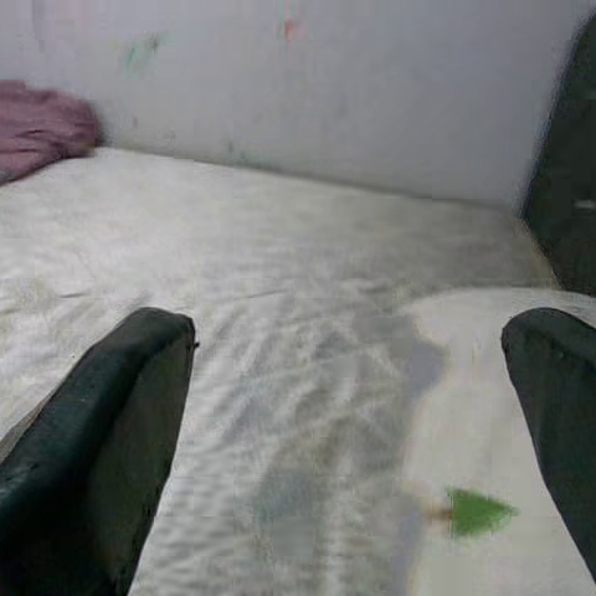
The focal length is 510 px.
Can you estimate how long the small green scrap is? Use a full sentence.
The longest side of the small green scrap is approximately 0.046m.
the small green scrap broader than 0.06m
Reply YES or NO.
NO
